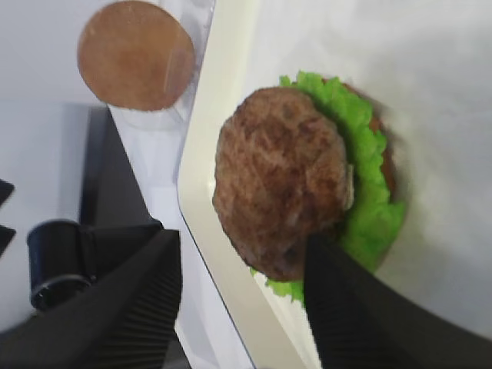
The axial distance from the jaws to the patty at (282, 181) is 0.041 meters.
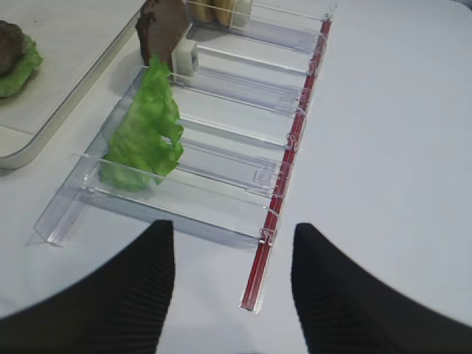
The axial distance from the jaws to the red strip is 0.132 meters.
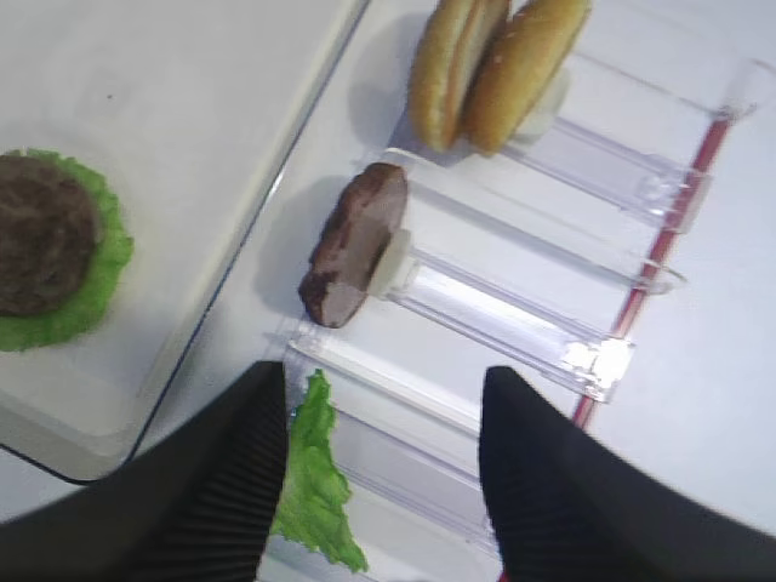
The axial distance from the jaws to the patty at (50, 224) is 0.208 meters.
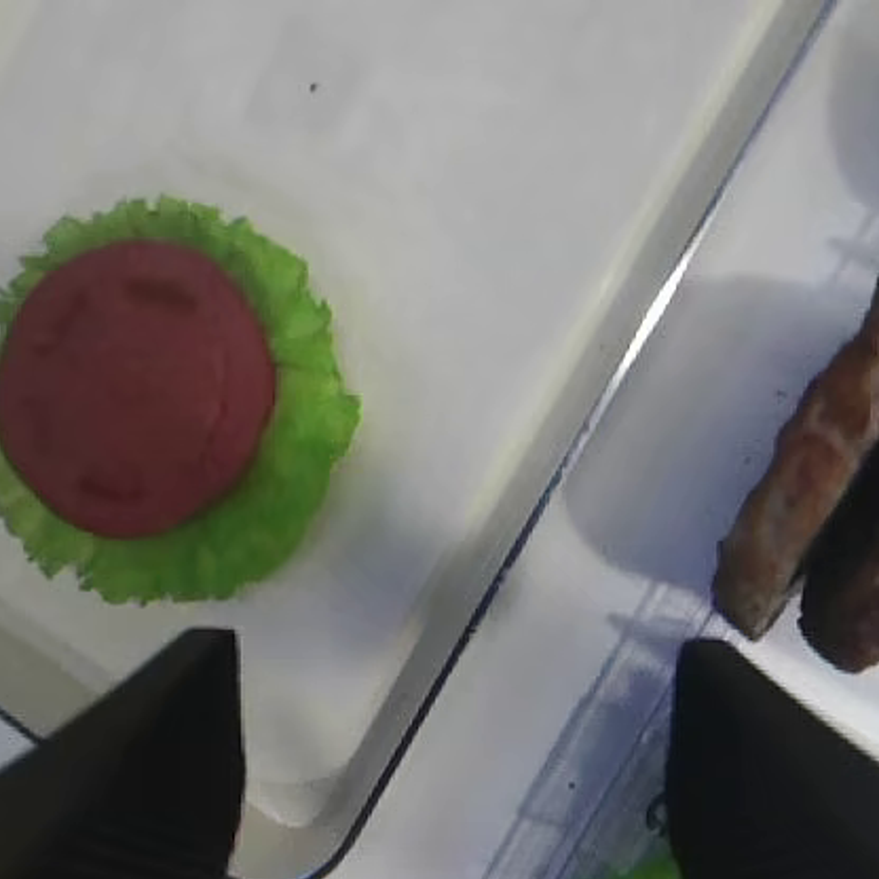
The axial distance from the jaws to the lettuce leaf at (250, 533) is 0.161 meters.
